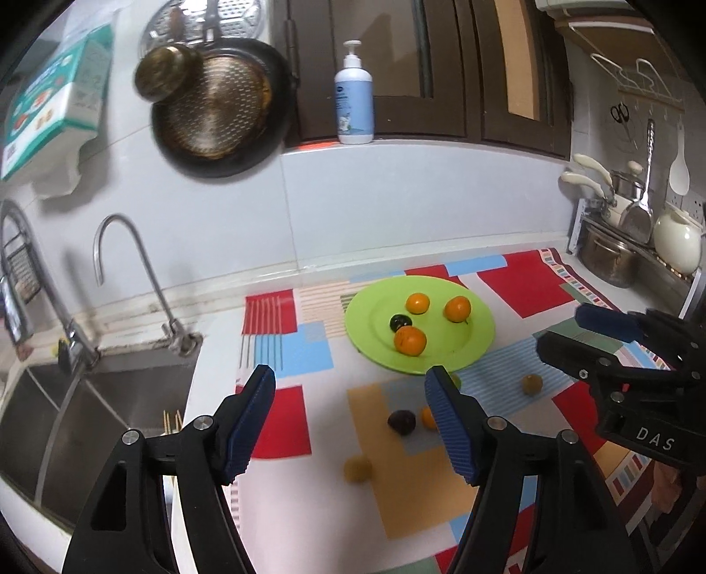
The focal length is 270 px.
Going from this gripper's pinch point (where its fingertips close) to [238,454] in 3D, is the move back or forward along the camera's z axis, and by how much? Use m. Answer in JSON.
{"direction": "back", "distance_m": 0.062}

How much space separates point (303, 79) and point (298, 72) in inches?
0.71

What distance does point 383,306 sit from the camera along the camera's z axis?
419 mm

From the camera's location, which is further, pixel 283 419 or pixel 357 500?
pixel 283 419

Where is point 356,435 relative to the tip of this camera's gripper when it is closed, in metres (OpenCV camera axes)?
(0.007, 0.105, 0.125)

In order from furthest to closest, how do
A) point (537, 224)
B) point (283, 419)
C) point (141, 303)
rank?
point (537, 224) > point (141, 303) > point (283, 419)

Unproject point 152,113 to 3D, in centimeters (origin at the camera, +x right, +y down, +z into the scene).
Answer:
(-28.1, -26.5, 23.7)

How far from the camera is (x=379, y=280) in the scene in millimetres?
474

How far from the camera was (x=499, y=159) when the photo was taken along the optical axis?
41.8 centimetres

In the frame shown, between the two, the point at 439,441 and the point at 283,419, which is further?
the point at 283,419

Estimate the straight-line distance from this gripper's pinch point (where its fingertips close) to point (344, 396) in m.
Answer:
0.184

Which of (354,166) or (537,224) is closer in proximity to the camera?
(354,166)

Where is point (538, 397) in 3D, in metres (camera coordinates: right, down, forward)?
(0.232, 0.120, 0.258)

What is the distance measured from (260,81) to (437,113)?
1.098 ft

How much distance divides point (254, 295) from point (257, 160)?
0.226 m

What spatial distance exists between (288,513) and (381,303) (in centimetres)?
32.0

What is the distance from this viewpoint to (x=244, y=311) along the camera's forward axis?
0.429 meters

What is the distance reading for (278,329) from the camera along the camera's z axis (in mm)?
400

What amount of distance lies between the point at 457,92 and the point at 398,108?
0.137 meters

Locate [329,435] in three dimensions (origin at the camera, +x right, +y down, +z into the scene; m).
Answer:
(-0.021, 0.141, 0.256)

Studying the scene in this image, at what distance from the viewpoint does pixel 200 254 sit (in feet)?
1.346

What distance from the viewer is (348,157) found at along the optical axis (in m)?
0.378

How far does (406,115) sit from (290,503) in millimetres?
591

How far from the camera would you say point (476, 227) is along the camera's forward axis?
1.624 ft

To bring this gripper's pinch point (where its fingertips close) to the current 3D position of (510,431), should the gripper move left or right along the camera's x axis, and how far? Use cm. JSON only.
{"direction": "right", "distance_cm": 5.0}

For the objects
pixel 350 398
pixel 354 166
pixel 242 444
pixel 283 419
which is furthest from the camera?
pixel 354 166

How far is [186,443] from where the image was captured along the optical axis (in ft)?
0.197
